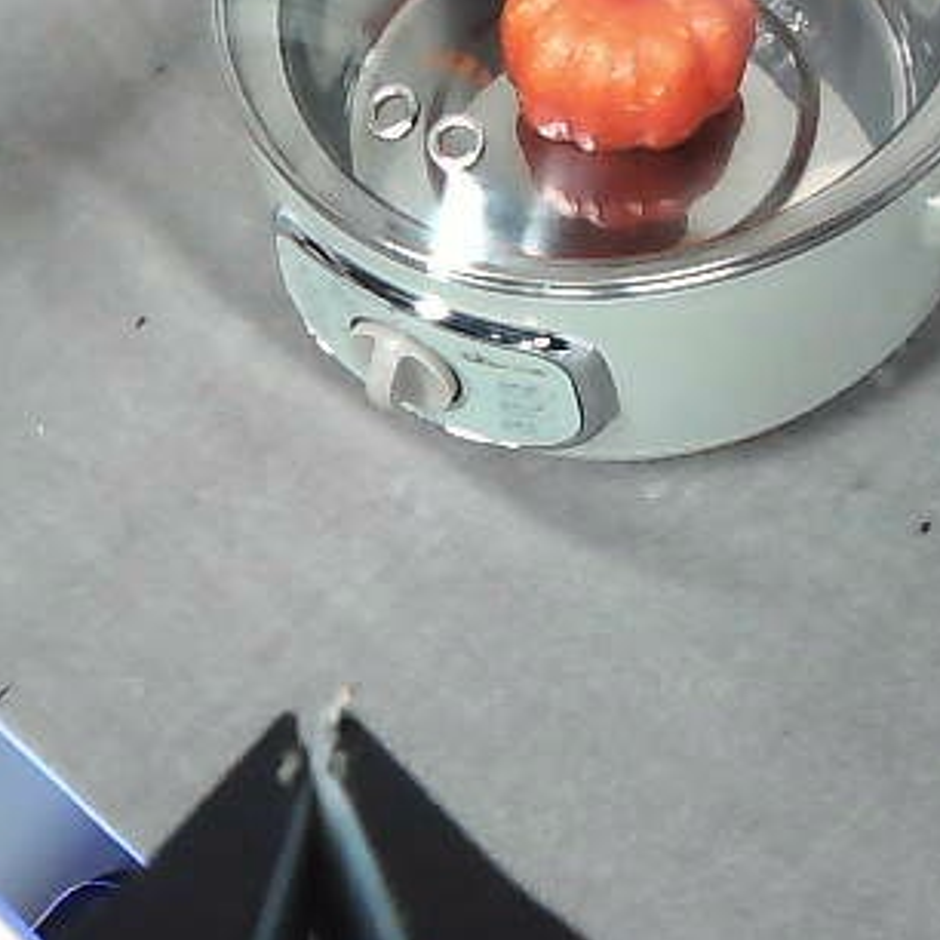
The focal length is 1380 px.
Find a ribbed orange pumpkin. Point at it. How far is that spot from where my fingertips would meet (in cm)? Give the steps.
Where the fingertips would meet: pixel (314, 748), depth ≈ 13.4 cm
Ribbed orange pumpkin: pixel (628, 32), depth ≈ 43.4 cm
Ahead = object depth - fingertip depth = 43.4 - 13.4 = 30.0 cm
Right of the fingertips ≈ 9.8 cm
Down from the fingertips ≈ -16.6 cm
Total distance = √(ahead² + right² + down²) = √(30.0² + 9.8² + (-16.6)²) = 35.7 cm
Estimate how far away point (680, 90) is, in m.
0.443
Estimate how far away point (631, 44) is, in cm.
43.5
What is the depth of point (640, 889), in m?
0.440
